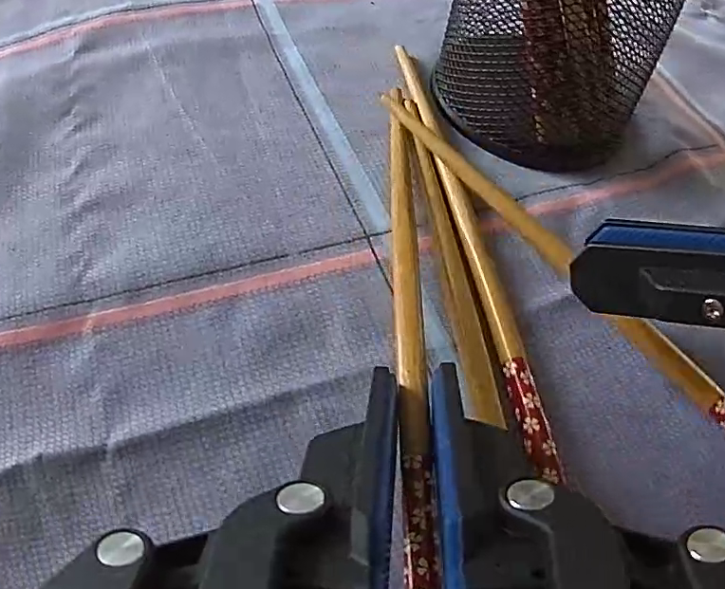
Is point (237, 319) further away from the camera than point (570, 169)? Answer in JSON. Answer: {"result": false}
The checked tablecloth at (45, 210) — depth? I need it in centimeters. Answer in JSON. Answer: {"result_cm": 16.7}
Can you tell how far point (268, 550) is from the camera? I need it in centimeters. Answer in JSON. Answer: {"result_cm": 7.3}
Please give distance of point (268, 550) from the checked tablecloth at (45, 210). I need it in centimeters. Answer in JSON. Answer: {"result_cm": 14.3}
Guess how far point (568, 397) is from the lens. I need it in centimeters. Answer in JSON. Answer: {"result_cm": 15.0}
